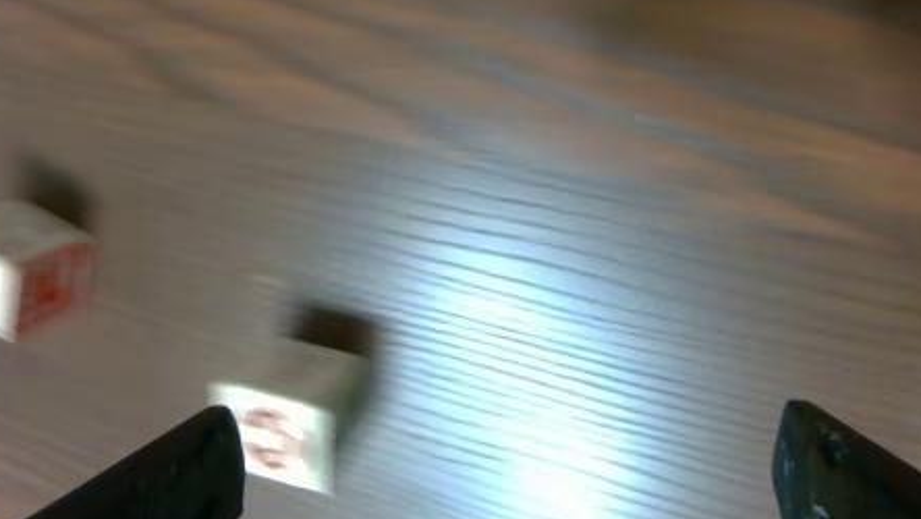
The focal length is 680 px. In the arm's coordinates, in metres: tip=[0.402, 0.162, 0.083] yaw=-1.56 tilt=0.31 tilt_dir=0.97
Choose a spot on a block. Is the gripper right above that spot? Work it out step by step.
Block: at (7, 260)
Going straight down, the gripper lands at: (585, 260)
Gap right in the image: about -0.170 m
Gap up in the image: about -0.006 m
Image right, in the arm's axes = (cos(yaw), sin(yaw)) = (cos(-1.56), sin(-1.56)) = (0.011, -1.000)
Image up, in the arm's axes = (-sin(yaw), cos(yaw)) = (1.000, 0.011)
Move = gap right * image right + gap up * image up = -0.170 * (0.011, -1.000) + (-0.006) * (1.000, 0.011) = (-0.008, 0.170) m
Goal = tip + move = (0.402, 0.162) + (-0.008, 0.170) = (0.394, 0.332) m
Distance to move = sqrt((-0.008)^2 + 0.170^2) = 0.170 m
Lined up (within 0.02 m)? 0.170 >= 0.02, so no
